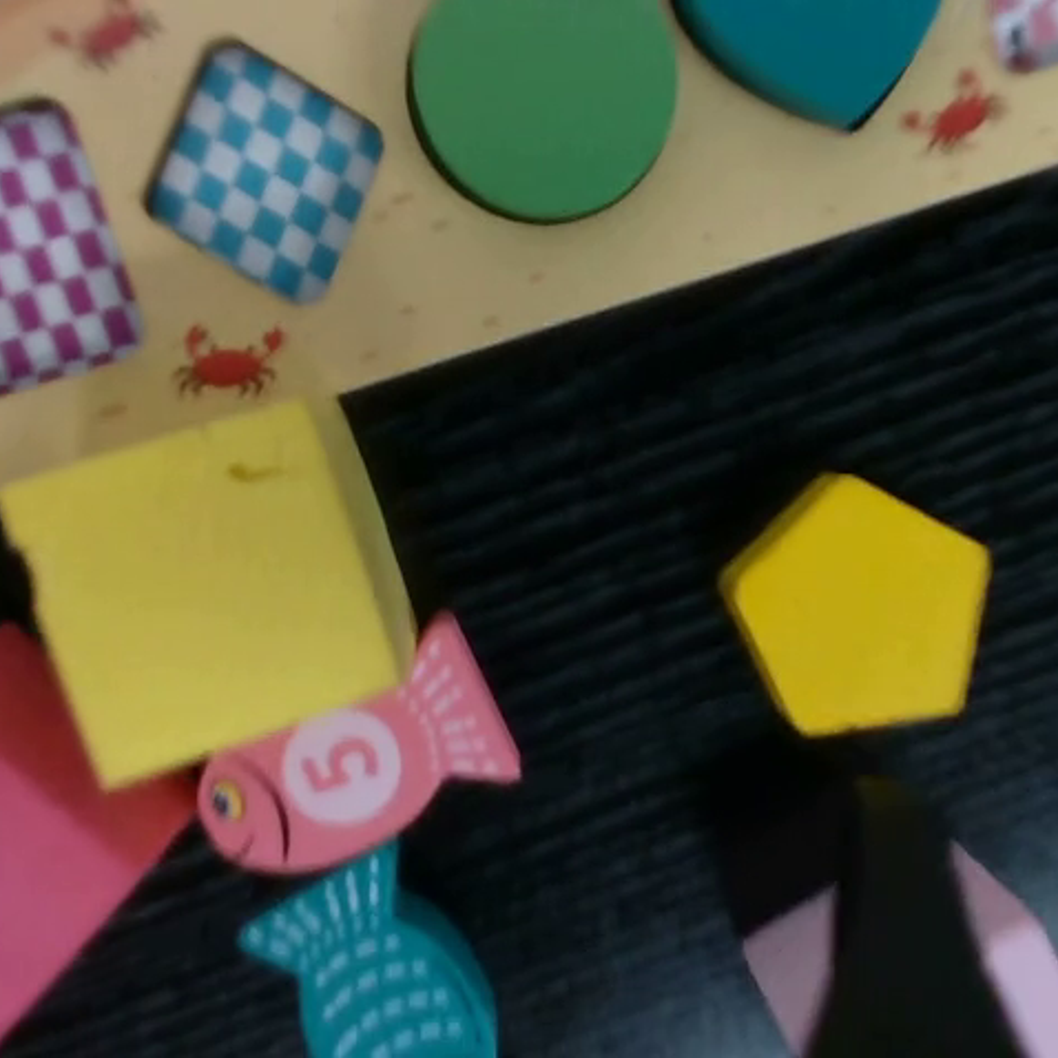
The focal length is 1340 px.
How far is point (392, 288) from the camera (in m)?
0.17
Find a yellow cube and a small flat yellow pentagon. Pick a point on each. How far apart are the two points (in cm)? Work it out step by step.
Yellow cube: pixel (198, 583), depth ≈ 14.9 cm
Small flat yellow pentagon: pixel (857, 605), depth ≈ 17.9 cm
Offset across the image ≈ 7.7 cm
Depth offset = 17.9 - 14.9 = 3.0 cm
Total distance = √(offset across the image² + depth offset²) = √(7.7² + 3.0²) = 8.3 cm
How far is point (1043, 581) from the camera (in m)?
0.20
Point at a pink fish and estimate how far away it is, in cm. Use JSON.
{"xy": [355, 760], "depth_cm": 17.4}
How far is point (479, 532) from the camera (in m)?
0.18
